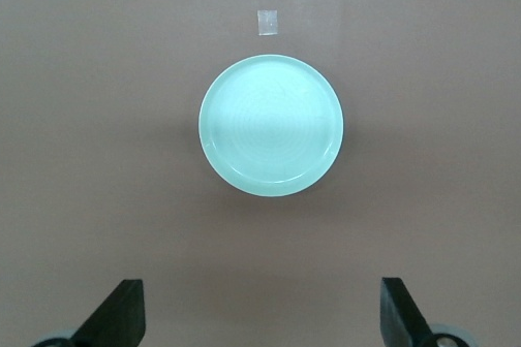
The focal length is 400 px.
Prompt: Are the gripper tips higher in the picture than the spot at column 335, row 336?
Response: Yes.

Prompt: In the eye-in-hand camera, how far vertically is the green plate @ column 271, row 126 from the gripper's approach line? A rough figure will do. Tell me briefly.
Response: Shift 4 centimetres up to line up.

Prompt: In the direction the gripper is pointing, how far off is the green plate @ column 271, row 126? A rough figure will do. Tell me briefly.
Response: Something like 37 centimetres.

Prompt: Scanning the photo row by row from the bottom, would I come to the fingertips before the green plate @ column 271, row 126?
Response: Yes.

